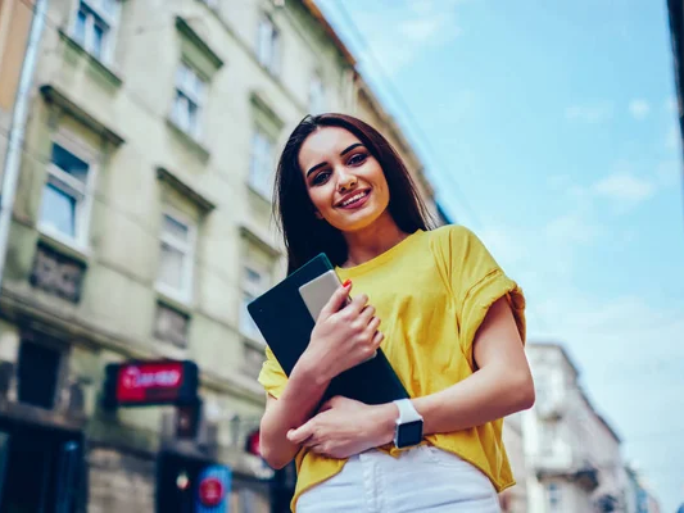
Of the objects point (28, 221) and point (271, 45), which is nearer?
point (28, 221)

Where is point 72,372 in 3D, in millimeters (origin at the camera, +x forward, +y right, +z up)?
(8202, -3079, -1327)

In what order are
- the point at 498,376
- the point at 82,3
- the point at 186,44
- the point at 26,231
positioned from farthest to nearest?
the point at 186,44, the point at 82,3, the point at 26,231, the point at 498,376

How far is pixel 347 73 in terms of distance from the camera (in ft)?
55.6

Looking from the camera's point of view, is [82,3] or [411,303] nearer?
[411,303]

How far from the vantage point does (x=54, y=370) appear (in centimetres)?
801

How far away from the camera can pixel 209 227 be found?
11.3 meters

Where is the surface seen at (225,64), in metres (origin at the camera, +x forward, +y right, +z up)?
(12.37, -2.01, 3.30)

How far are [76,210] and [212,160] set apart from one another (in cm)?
326

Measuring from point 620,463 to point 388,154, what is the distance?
7071 centimetres

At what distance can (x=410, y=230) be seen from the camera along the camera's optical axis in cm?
164

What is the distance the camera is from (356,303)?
126 cm

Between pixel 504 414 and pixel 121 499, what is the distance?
827cm

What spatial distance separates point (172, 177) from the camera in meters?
10.4

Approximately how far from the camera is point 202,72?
11.7 m

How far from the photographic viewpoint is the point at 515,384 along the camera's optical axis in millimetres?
1266

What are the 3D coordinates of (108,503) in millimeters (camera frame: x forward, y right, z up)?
(8299, -2699, -2855)

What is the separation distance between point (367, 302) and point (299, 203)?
0.40 meters

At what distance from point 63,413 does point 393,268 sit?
7.37 metres

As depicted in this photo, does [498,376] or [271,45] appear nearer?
[498,376]

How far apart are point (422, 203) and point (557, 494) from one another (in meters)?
42.3

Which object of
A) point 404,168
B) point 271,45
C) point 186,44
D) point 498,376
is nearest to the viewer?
point 498,376

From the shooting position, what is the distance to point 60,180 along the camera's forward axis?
330 inches
